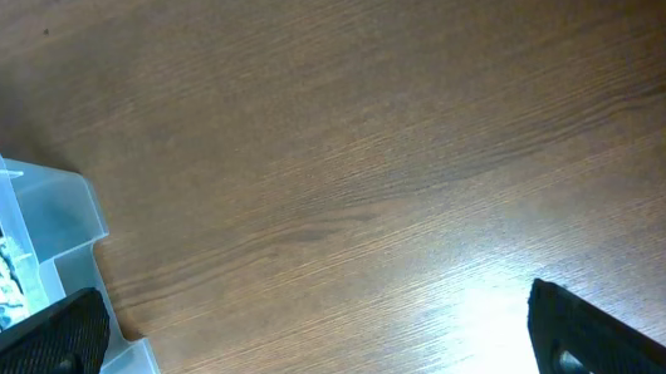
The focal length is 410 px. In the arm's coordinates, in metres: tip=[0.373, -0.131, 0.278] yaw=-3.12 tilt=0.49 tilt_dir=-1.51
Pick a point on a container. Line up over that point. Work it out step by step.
Container: at (40, 198)
Spot straight below the gripper: (309, 219)
Offset right in the picture ~ -0.192 m
Offset up in the picture ~ 0.020 m
Picture right, in the arm's axes = (cos(yaw), sin(yaw)) = (cos(-3.12), sin(-3.12)) = (-1.000, -0.022)
Picture up, in the arm's axes = (-sin(yaw), cos(yaw)) = (0.022, -1.000)
Move = offset right * picture right + offset up * picture up = -0.192 * (-1.000, -0.022) + 0.020 * (0.022, -1.000) = (0.192, -0.016) m
Target = tip + move = (0.373, -0.131) + (0.192, -0.016) = (0.565, -0.147) m
Length of the move = sqrt(0.192**2 + (-0.016)**2) = 0.193 m
Lined up to begin with (within 0.02 m)? 0.193 >= 0.02, so no
